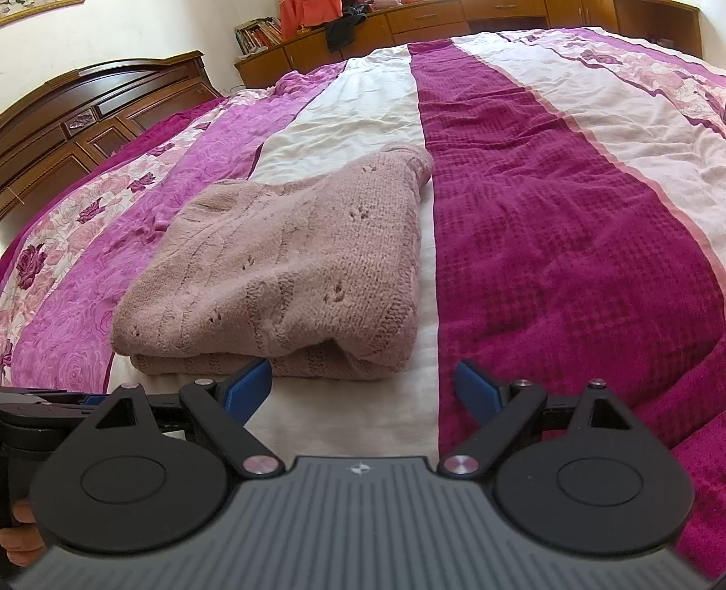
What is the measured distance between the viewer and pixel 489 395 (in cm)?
9.6

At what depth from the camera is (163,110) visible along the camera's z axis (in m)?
1.276

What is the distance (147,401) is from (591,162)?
34.1 cm

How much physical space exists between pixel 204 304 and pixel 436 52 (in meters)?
1.193

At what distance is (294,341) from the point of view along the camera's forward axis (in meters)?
0.154

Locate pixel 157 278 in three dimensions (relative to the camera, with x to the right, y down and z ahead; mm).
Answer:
(-145, -3, 209)

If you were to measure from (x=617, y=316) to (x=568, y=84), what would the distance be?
1.570ft

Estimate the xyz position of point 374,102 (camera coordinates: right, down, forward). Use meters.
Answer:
(0.022, -0.348, 0.589)

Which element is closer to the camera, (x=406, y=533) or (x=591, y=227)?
(x=406, y=533)

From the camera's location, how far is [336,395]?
17.2cm

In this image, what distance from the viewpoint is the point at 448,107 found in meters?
0.456

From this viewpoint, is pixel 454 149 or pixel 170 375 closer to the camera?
pixel 170 375

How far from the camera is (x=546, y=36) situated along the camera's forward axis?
0.881 meters

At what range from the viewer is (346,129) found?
503 mm

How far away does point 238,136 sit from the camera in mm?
767

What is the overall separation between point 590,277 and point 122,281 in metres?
0.476

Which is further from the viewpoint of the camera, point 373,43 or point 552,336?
point 373,43

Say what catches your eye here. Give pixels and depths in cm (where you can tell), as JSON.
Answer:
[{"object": "bedspread", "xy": [544, 236], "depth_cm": 19.0}, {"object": "dark wooden headboard", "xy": [90, 122]}]
